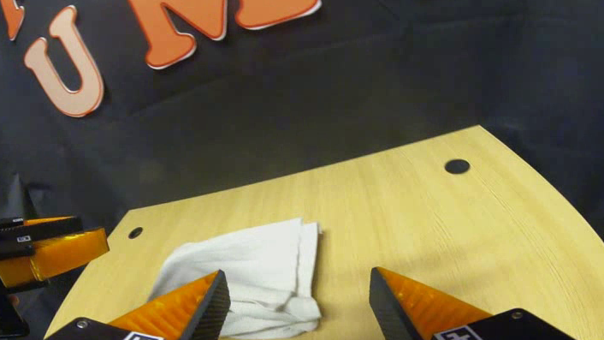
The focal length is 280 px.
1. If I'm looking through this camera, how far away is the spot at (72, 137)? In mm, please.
The camera is 634 mm from the spot at (72, 137).
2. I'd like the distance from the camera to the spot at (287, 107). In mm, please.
The depth is 597 mm.
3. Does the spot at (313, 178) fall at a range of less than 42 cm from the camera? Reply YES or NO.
NO
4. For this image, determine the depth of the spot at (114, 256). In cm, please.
65.1 cm, roughly.
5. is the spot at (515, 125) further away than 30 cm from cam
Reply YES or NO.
YES
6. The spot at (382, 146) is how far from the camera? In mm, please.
Approximately 676 mm.
